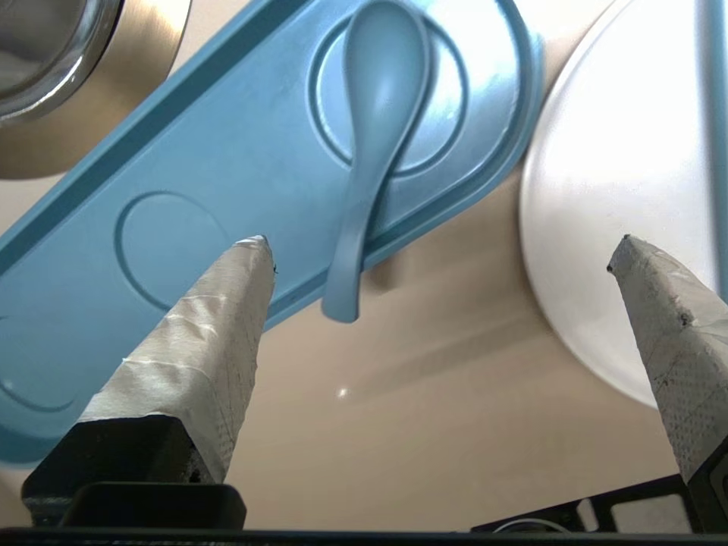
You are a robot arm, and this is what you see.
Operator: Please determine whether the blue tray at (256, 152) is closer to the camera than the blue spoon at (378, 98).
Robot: no
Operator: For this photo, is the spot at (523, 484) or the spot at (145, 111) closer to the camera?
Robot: the spot at (145, 111)
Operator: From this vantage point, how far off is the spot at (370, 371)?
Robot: approx. 31.2 centimeters
